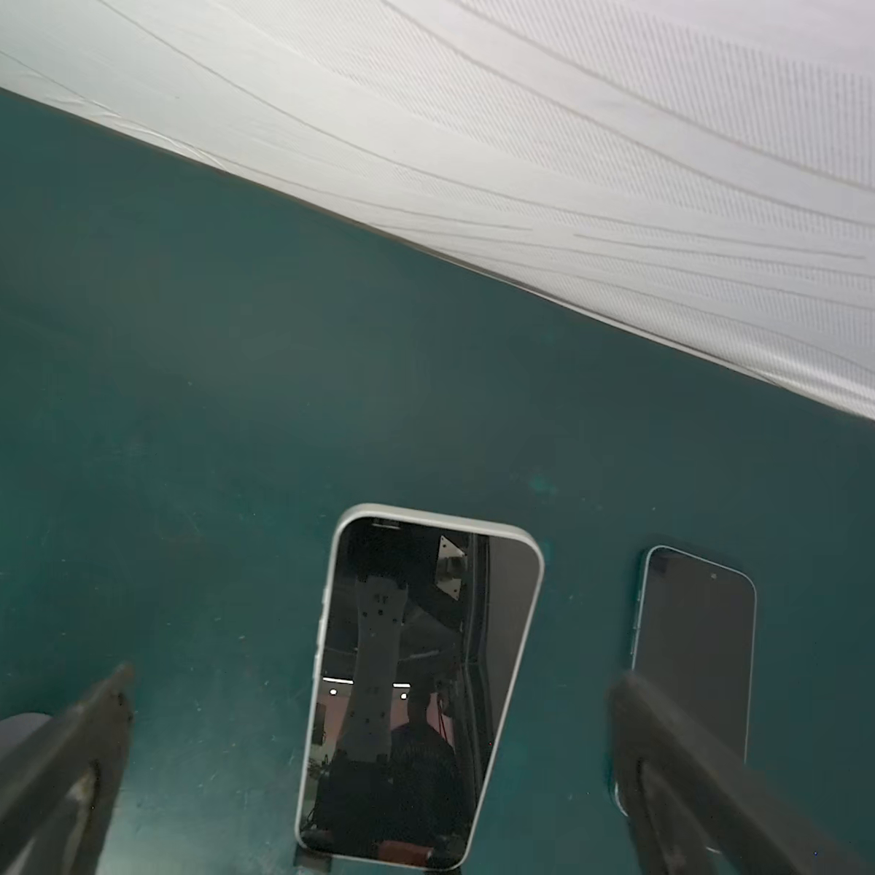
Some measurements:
If the robot finishes with the white phone @ <426, 682> and moves on to the flat phone @ <694, 651>, is its sideways motion in the image to the right or left?
Right.
If a tool must reach the white phone @ <426, 682> from the side facing the flat phone @ <694, 651>, is that left or right, from the camera's view?
Right.
Suppose both were swapped for identical balls at the same spots. Which ball would appear larger, the white phone @ <426, 682> or the flat phone @ <694, 651>?
The white phone.
